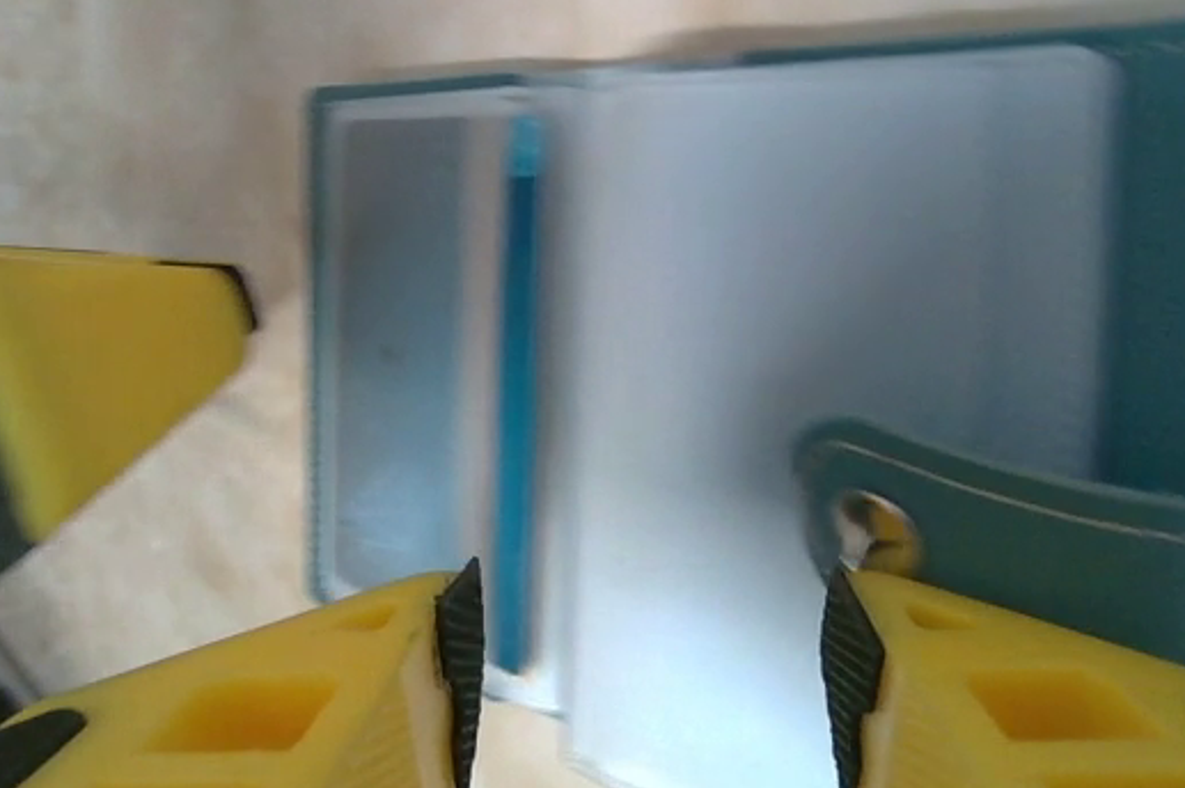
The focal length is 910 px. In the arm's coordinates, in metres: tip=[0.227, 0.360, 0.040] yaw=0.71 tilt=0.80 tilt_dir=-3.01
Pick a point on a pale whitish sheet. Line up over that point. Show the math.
Pale whitish sheet: at (830, 335)
Where the gripper would land: (767, 559)
Offset right in the image ≈ 0.008 m
Offset up in the image ≈ 0.028 m
Image right, in the arm's axes = (cos(yaw), sin(yaw)) = (cos(0.71), sin(0.71)) = (0.758, 0.652)
Image up, in the arm's axes = (-sin(yaw), cos(yaw)) = (-0.652, 0.758)
Move = offset right * image right + offset up * image up = 0.008 * (0.758, 0.652) + 0.028 * (-0.652, 0.758) = (-0.012, 0.026) m
Goal = tip + move = (0.227, 0.360) + (-0.012, 0.026) = (0.215, 0.386) m
Length of the move = sqrt((-0.012)^2 + 0.026^2) = 0.029 m
Already lined up (within 0.02 m)? 0.029 >= 0.02, so no
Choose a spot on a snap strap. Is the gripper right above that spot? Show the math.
Snap strap: at (1062, 507)
Where the gripper would land: (767, 559)
Offset right in the image ≈ 0.036 m
Offset up in the image ≈ 0.014 m
Image right, in the arm's axes = (cos(yaw), sin(yaw)) = (cos(0.71), sin(0.71)) = (0.758, 0.652)
Image up, in the arm's axes = (-sin(yaw), cos(yaw)) = (-0.652, 0.758)
Move = offset right * image right + offset up * image up = 0.036 * (0.758, 0.652) + 0.014 * (-0.652, 0.758) = (0.018, 0.034) m
Goal = tip + move = (0.227, 0.360) + (0.018, 0.034) = (0.245, 0.394) m
Length of the move = sqrt(0.018^2 + 0.034^2) = 0.038 m
Lined up (within 0.02 m)? 0.038 >= 0.02, so no
